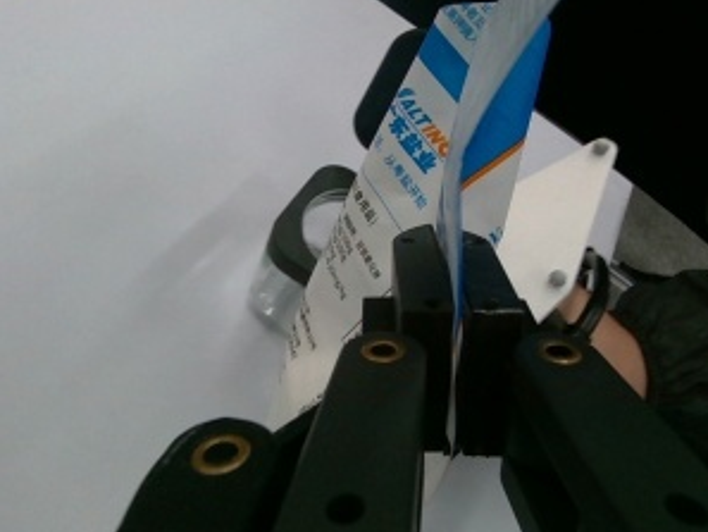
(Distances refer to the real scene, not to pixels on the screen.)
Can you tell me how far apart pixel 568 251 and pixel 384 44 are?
39.6 centimetres

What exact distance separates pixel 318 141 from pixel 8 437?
10.73 inches

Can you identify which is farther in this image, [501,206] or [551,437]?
[501,206]

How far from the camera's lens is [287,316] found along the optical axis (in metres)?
0.313

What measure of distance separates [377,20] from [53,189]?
34.8cm

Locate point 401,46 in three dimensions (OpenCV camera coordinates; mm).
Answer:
(24, -110, 258)

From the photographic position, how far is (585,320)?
0.220 metres

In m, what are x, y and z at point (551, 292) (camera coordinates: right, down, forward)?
(0.064, 0.008, 0.164)

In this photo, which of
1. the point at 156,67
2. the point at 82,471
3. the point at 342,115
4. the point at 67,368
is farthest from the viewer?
the point at 342,115

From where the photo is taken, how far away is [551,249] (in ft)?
0.558

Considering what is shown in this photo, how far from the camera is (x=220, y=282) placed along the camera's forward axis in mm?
325

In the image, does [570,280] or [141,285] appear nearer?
[570,280]

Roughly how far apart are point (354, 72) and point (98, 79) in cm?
20.6

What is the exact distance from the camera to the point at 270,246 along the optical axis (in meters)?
0.259

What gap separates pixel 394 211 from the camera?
0.468 feet

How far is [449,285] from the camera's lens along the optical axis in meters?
0.089

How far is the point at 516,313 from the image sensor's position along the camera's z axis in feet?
0.259
